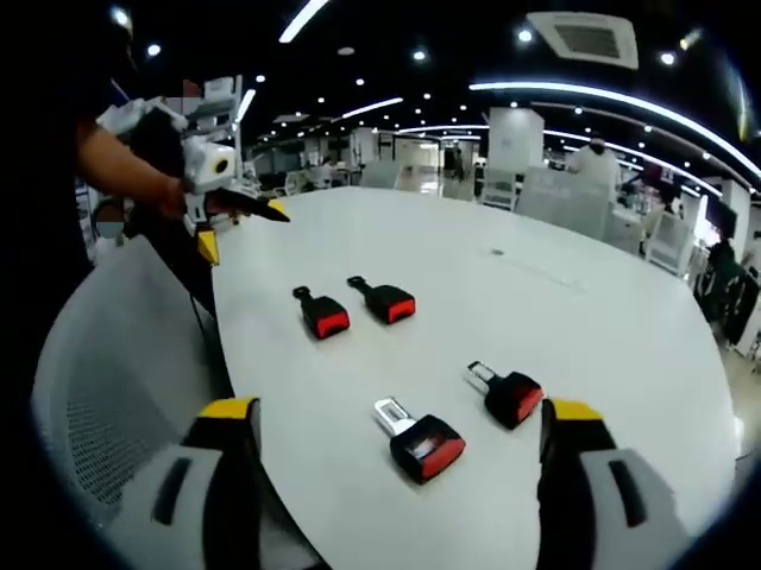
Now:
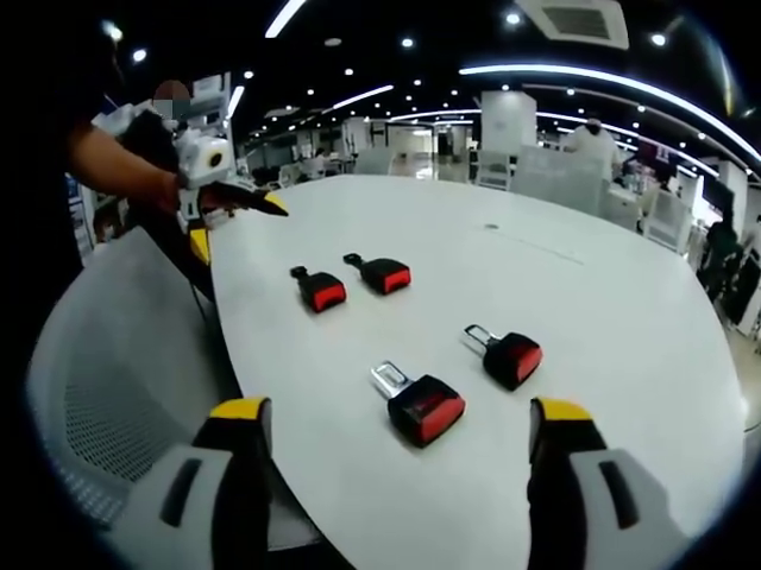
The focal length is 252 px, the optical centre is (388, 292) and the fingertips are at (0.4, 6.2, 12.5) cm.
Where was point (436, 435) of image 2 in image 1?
[437, 472]
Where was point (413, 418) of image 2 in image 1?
[414, 457]
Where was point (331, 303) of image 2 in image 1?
[334, 330]
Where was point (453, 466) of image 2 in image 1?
[451, 503]
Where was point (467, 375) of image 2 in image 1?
[469, 414]
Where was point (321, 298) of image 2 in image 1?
[324, 325]
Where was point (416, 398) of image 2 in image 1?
[418, 437]
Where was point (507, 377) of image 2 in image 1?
[507, 417]
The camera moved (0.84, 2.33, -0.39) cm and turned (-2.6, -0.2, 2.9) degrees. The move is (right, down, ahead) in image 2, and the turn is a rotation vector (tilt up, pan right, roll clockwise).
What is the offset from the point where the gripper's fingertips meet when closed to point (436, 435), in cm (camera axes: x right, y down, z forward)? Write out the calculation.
Match in image 1: (437, 472)
Lens distortion: too large to triangulate
Estimated depth ≈ 16.8 cm
Right of the camera ≈ 3.7 cm
Down from the camera ≈ 11.0 cm
Offset = (right, down, depth) − fingertips = (3.7, 11.0, 16.8) − (0.4, 6.2, 12.5) = (3.3, 4.8, 4.3) cm
Between the fingers? no
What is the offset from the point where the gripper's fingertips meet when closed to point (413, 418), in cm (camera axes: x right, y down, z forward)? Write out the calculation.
Match in image 1: (414, 457)
Lens distortion: too large to triangulate
Estimated depth ≈ 16.5 cm
Right of the camera ≈ 1.8 cm
Down from the camera ≈ 9.2 cm
Offset = (right, down, depth) − fingertips = (1.8, 9.2, 16.5) − (0.4, 6.2, 12.5) = (1.4, 3.0, 4.0) cm
Between the fingers? no
